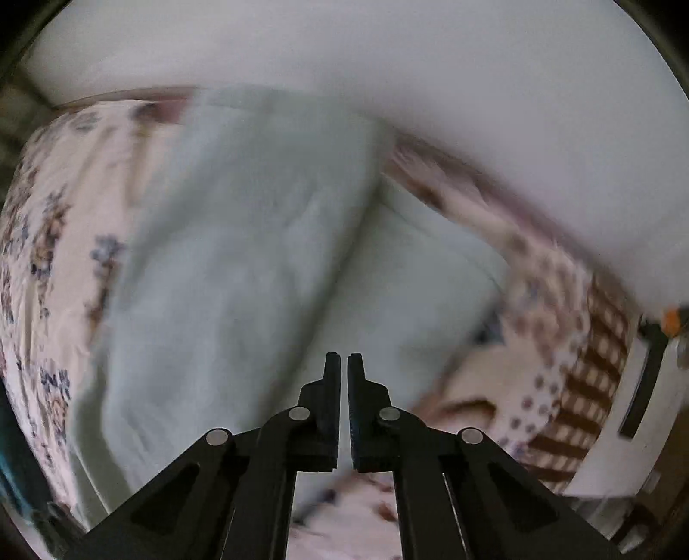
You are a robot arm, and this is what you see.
Okay, the surface at (304,270) versus the surface at (409,445): which one's closer to the camera? Tell me briefly.

Pretty sure it's the surface at (409,445).

Compute the depth of the surface at (380,248) in camera coordinates. Report lengths in m. Round it. Tell me briefly.

Looks like 0.16 m.

What's the range from the camera to the surface at (226,347) (m)? Round it. Tell me briefly.

It's about 0.16 m away.

Compare the depth of the surface at (480,415) and the surface at (439,496). Which is farther? Tell me briefly.

Looks like the surface at (480,415).

What distance separates the surface at (439,496) from the surface at (409,445) (m)? Round it. Tell me briefly.

About 0.02 m.

What's the depth of the surface at (408,368) in this frame (m)? Round it. Tell me briefly.

Its depth is about 0.15 m.

Give me the direct distance from the surface at (304,270) to the surface at (226,347). Report lengths in m. Round it. Tell me briefly.

Roughly 0.07 m in a straight line.

